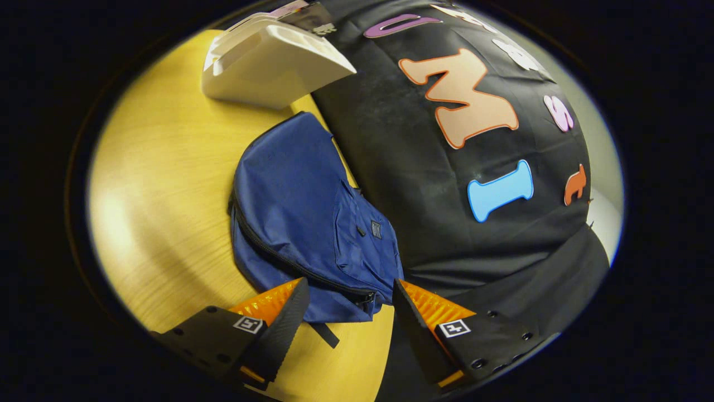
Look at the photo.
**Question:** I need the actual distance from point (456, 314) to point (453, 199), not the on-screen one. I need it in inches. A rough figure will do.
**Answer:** 22 in

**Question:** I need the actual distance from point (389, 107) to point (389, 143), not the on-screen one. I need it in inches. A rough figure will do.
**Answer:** 6 in

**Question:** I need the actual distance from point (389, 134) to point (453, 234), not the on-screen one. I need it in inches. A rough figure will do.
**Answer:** 18 in

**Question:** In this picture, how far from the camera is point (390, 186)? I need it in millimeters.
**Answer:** I'd say 605 mm.

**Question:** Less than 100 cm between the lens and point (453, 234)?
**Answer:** yes

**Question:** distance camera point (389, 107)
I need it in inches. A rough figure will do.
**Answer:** 20 in from the camera.

